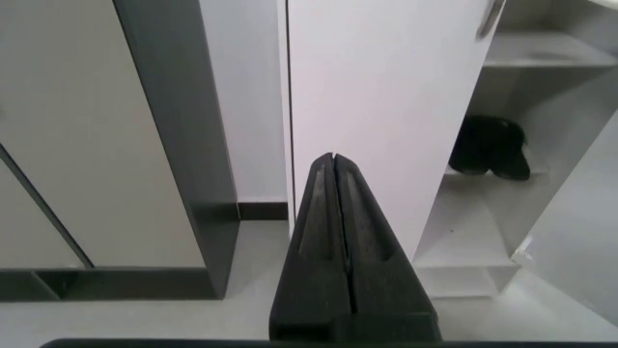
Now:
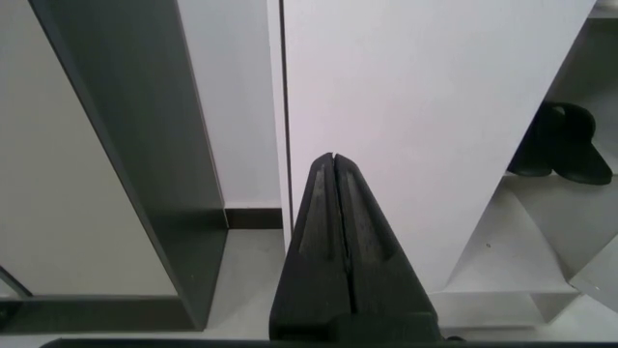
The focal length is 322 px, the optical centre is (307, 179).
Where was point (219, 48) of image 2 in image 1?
[238, 75]
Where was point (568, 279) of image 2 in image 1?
[510, 256]
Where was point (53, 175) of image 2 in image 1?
[129, 173]
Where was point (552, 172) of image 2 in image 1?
[488, 171]
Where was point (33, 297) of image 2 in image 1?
[94, 268]
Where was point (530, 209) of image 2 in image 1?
[488, 202]
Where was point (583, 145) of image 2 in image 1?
[514, 151]
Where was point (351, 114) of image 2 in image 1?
[336, 132]
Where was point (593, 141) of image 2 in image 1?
[523, 148]
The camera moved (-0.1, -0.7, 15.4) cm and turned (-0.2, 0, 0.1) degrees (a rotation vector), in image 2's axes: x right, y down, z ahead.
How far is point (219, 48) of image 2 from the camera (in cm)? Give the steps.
Match in image 1: (238, 75)
Lens distortion: small
With the camera's turn undone = (238, 75) rotated by (0.2, 0, -0.1) degrees = (238, 74)
Disparity in y = 74 - 48 = 26 px
Pixels from centre = 74 - 179 = -105 px
Depth = (focal length * move down - pixels from centre * move ahead) / disparity = (322 * (-0.7) - (-105) * 15.4) / 26 = (-225.4 - (-1617)) / 26 = 1391.6 / 26 = 53.5 cm
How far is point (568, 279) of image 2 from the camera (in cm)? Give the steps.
Match in image 1: (510, 256)
Lens distortion: small
With the camera's turn undone = (510, 256) rotated by (0.2, 0, -0.1) degrees = (510, 254)
Disparity in x = 510 - 568 = -58 px
Pixels from centre = 510 - 307 = 203 px
Depth = (focal length * move right - pixels from centre * move ahead) / disparity = (322 * (-0.1) - 203 * 15.4) / (-58) = (-32.2 - 3126.2) / (-58) = -3158.4 / (-58) = 54.5 cm
